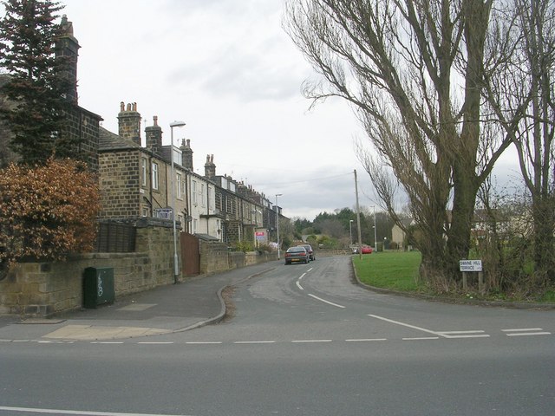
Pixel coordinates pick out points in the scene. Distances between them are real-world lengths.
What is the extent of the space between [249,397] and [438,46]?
14.6m

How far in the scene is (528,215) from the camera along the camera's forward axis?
14945mm

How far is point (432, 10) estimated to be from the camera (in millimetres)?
16141

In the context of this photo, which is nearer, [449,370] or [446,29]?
[449,370]

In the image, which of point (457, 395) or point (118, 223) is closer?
point (457, 395)

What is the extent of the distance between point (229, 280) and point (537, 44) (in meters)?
16.6

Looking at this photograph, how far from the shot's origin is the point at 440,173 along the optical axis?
1638cm

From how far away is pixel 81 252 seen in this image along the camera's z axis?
13.4 meters

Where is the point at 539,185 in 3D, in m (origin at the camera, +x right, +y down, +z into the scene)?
(8.02, -0.68, 15.12)

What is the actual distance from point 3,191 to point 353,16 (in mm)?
12228

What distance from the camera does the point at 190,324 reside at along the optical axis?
11.6 metres

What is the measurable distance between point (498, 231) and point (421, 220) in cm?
254

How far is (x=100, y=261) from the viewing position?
14.8m

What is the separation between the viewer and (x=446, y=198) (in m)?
16.7

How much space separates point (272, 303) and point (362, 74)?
8758 mm

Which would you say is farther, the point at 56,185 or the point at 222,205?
the point at 222,205

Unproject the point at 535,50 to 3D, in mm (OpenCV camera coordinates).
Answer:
(7647, -4666, 14656)

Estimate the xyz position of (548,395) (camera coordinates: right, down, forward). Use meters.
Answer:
(2.94, 2.04, 5.37)

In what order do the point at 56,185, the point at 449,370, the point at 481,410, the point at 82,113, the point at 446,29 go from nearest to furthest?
the point at 481,410 < the point at 449,370 < the point at 56,185 < the point at 446,29 < the point at 82,113

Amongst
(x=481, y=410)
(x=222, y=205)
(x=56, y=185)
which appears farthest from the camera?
(x=222, y=205)

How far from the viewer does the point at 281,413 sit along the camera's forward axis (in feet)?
16.3

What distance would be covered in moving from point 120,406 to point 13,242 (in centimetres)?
814

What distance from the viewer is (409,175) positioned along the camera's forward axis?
16.7m
